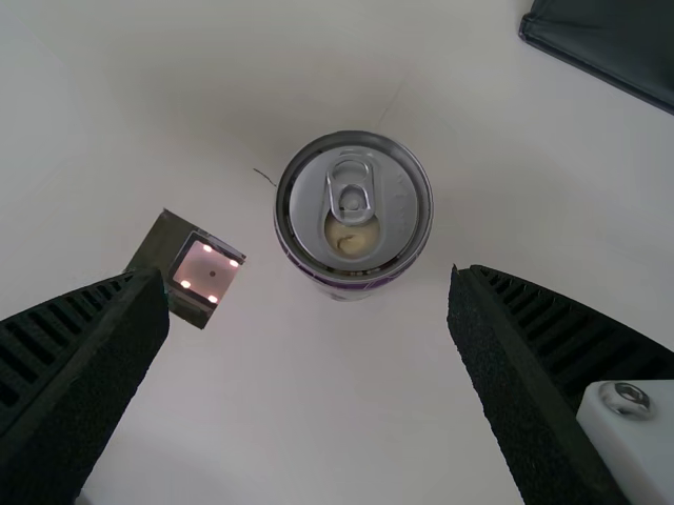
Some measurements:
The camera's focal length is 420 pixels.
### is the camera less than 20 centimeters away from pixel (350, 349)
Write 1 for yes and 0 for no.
0

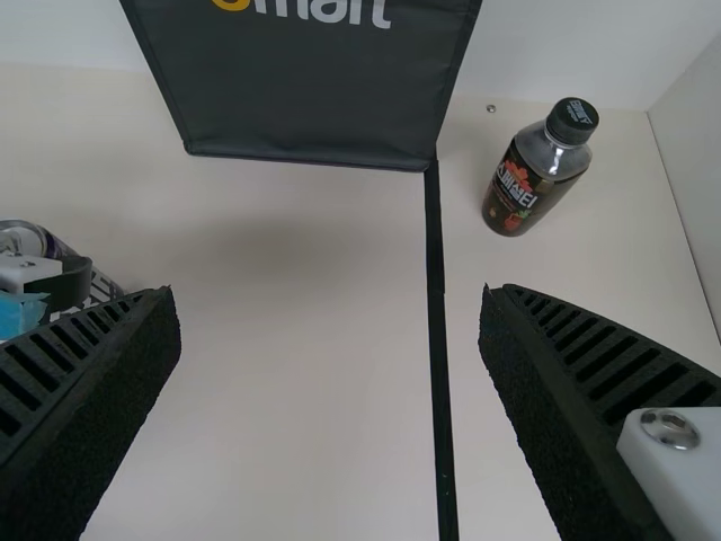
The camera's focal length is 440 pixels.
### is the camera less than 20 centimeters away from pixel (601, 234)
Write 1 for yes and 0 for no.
0

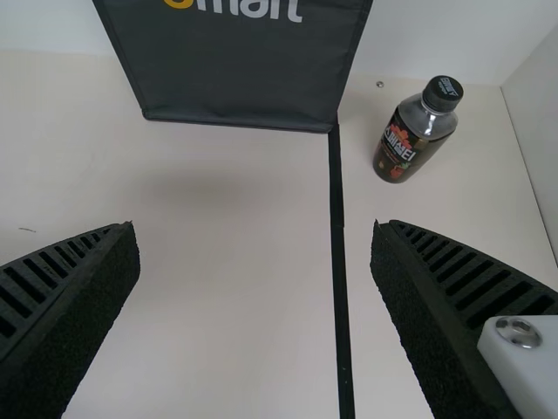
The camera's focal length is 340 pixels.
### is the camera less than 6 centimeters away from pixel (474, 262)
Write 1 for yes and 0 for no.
0

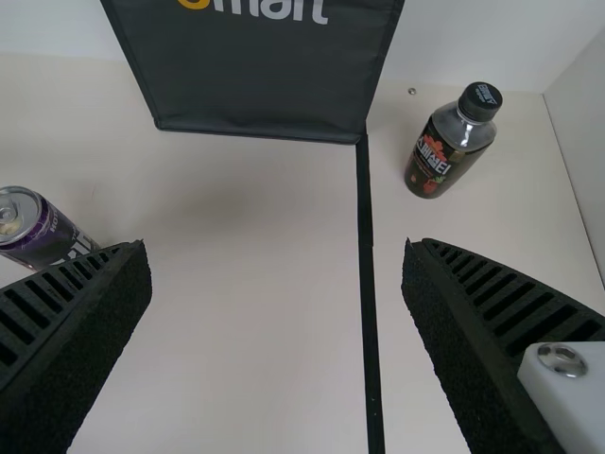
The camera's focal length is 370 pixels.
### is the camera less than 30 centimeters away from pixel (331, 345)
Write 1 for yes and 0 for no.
0

